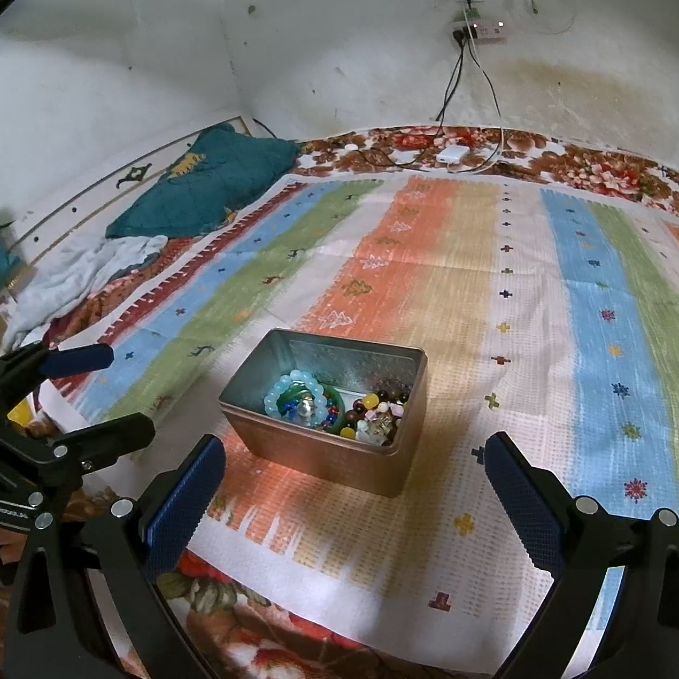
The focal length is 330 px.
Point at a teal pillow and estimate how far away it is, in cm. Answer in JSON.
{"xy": [228, 167], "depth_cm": 81.5}
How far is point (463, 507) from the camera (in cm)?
19.9
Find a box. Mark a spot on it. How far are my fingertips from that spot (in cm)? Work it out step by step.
Where the fingertips would meet: pixel (361, 441), depth ≈ 12.9 cm
Box: pixel (356, 368), depth ≈ 28.1 cm
Ahead = object depth - fingertip depth = 28.1 - 12.9 = 15.2 cm
Right of the fingertips ≈ -0.4 cm
Down from the fingertips ≈ -2.1 cm
Straight-line distance = sqrt(ahead^2 + right^2 + down^2) = sqrt(15.2^2 + (-0.4)^2 + (-2.1)^2) = 15.3 cm
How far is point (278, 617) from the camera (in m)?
0.168
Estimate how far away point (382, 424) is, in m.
0.268
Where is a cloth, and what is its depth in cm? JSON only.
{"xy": [573, 324], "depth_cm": 31.7}
